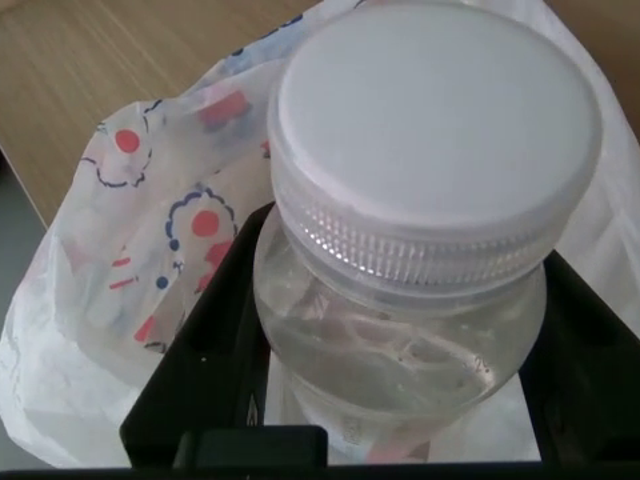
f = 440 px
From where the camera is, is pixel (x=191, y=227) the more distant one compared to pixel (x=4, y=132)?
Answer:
no
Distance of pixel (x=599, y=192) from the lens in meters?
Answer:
The distance between the camera and pixel (x=599, y=192) comes out to 0.201m.
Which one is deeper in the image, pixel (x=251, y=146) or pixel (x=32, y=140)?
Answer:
Ranking pixel (x=32, y=140) and pixel (x=251, y=146) by depth, the farther comes out as pixel (x=32, y=140).
